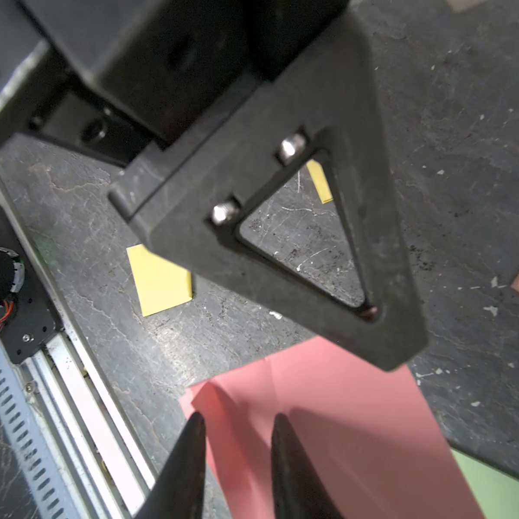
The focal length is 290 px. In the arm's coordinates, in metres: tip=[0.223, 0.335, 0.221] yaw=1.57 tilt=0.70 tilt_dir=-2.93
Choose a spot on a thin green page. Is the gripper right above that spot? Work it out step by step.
Thin green page: pixel (505, 498)
Where the gripper would land: (243, 425)
Gap right in the image: about 0.186 m
Gap up in the image: about -0.094 m
Image right, in the arm's axes = (cos(yaw), sin(yaw)) = (cos(1.57), sin(1.57)) = (0.001, 1.000)
Image up, in the arm's axes = (-sin(yaw), cos(yaw)) = (-1.000, 0.001)
Move = gap right * image right + gap up * image up = 0.186 * (0.001, 1.000) + (-0.094) * (-1.000, 0.001) = (0.094, 0.186) m
Target = tip + move = (0.223, 0.335) + (0.094, 0.186) = (0.317, 0.521) m
Length of the move = sqrt(0.094^2 + 0.186^2) = 0.208 m
Lined up (within 0.02 m)? 0.208 >= 0.02, so no
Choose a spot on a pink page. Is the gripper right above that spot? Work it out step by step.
Pink page: pixel (358, 411)
Where the gripper would land: (243, 425)
Gap right in the image: about 0.036 m
Gap up in the image: about 0.006 m
Image right, in the arm's axes = (cos(yaw), sin(yaw)) = (cos(1.57), sin(1.57)) = (0.001, 1.000)
Image up, in the arm's axes = (-sin(yaw), cos(yaw)) = (-1.000, 0.001)
Move = gap right * image right + gap up * image up = 0.036 * (0.001, 1.000) + 0.006 * (-1.000, 0.001) = (-0.006, 0.036) m
Target = tip + move = (0.223, 0.335) + (-0.006, 0.036) = (0.217, 0.371) m
Length of the move = sqrt((-0.006)^2 + 0.036^2) = 0.036 m
Lined up (within 0.02 m)? 0.036 >= 0.02, so no
